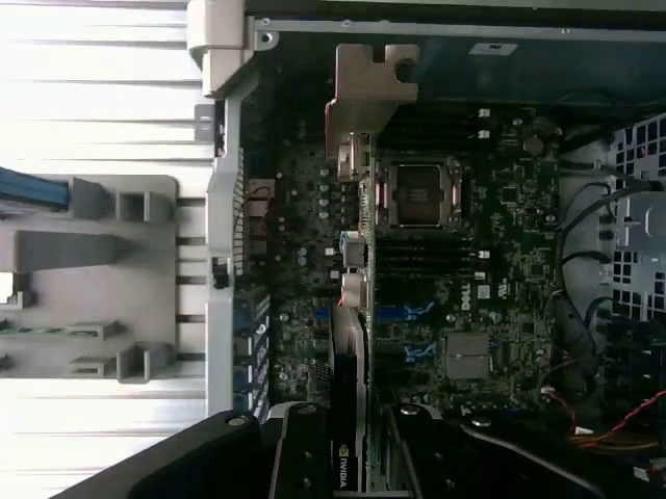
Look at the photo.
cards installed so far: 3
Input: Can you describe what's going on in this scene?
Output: A black gripper is holding an NVIDIA graphics card on its edge above the inside of a computer case. Below it is a green Dell motherboard with a processor socket and blue slots, with cables running along the right side. A light ribbed metal surface and a grey plastic panel are on the left.
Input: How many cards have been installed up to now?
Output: So far, 3 cards have been installed.
Input: what depth is the CPU socket near [418, 197] at
Measure in cm. Leave out the unit.
Output: 40.0
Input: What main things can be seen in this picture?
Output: Computer case, motherboard, graphics card, gripper, cables
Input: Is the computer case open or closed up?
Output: The computer case is open, with its motherboard exposed.
